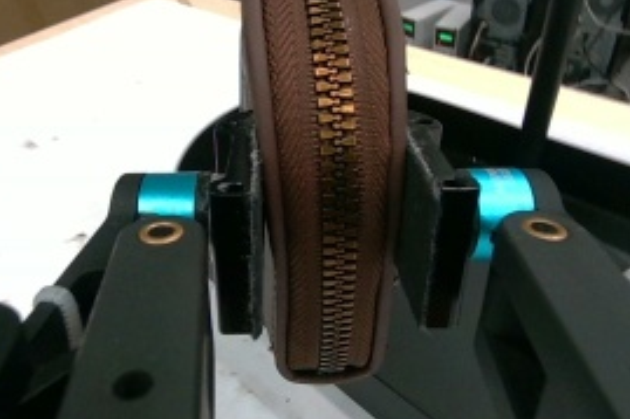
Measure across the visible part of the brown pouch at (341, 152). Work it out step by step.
Physical size ≈ 2.7 cm
Endpoints: (264, 160), (404, 146)
Apparent size = √((404 − 264)² + (160 − 146)²) = 141 px
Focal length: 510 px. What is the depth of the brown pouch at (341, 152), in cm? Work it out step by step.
Depth = focal length × physical size ÷ apparent size = 510 × 2.7 ÷ 141 = 9.8 cm
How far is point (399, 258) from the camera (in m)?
0.106
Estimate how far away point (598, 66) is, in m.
1.411
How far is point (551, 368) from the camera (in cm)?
6.1
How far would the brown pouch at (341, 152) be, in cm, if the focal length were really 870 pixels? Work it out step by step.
Depth = focal length × physical size ÷ apparent size = 870 × 2.7 ÷ 141 = 16.7 cm
